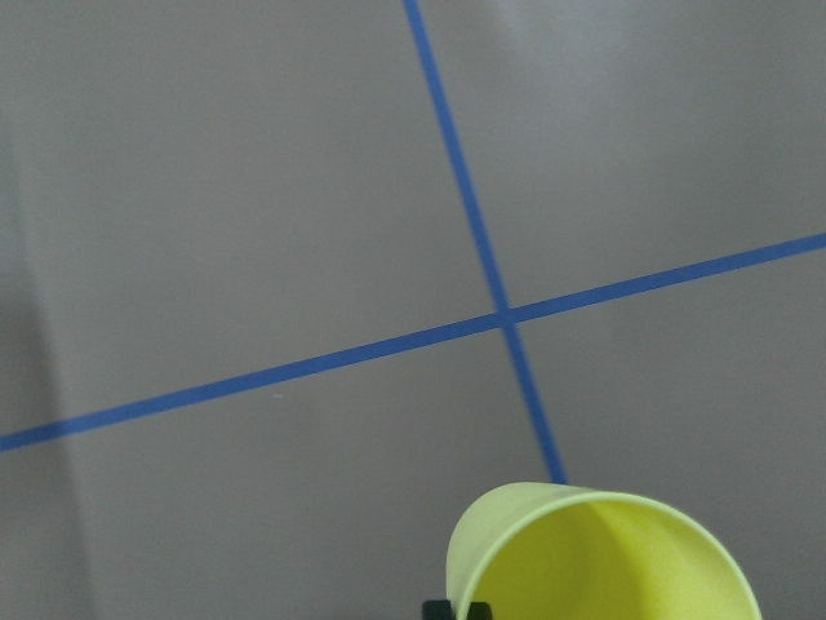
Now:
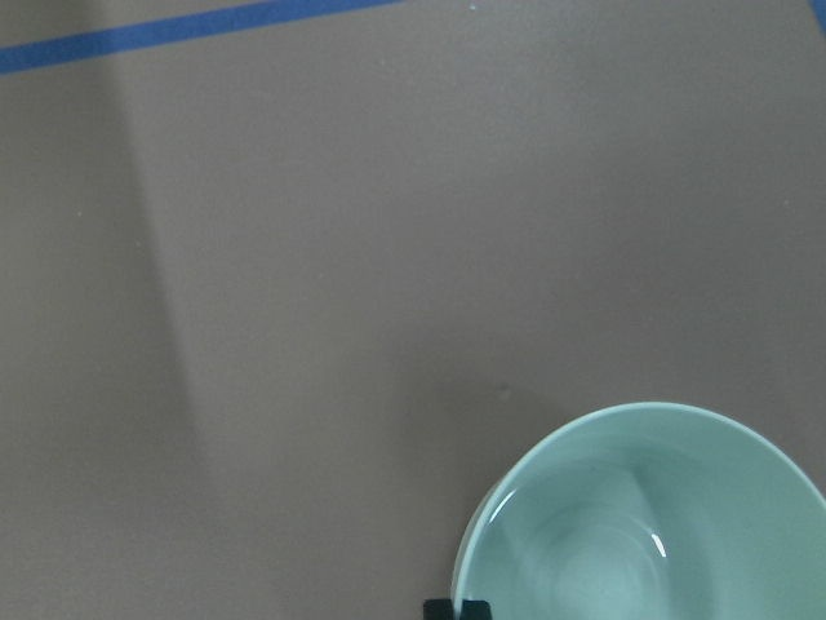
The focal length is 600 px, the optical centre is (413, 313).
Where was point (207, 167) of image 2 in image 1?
[109, 506]
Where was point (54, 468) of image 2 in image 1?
out of view
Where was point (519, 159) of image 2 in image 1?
[292, 499]
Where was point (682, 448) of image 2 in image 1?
out of view
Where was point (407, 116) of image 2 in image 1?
[226, 472]
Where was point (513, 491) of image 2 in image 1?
out of view
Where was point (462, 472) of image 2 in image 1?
out of view
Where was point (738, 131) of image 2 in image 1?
[445, 476]
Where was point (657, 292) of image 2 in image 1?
[369, 589]
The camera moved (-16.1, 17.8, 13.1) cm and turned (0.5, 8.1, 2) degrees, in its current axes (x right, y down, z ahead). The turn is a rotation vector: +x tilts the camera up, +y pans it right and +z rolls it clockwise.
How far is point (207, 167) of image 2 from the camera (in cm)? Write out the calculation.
Match in image 1: (109, 506)
Lens distortion: small
Corrected for the turn = (109, 506) rotated by (-0.5, -8.1, -2) degrees = (0, 542)
Shift in y = 542 - 167 = 375 px
Pixels from centre = 542 - 313 = 229 px
Depth = (focal length · move down - pixels from centre · move ahead) / shift = (600 · 17.8 - 229 · 13.1) / 375 = (10680 - 2999.9) / 375 = 7680.1 / 375 = 20.5 cm
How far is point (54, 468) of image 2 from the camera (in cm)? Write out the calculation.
Match in image 1: out of view, so can't triangulate
Estimated depth ≈ 18.0 cm
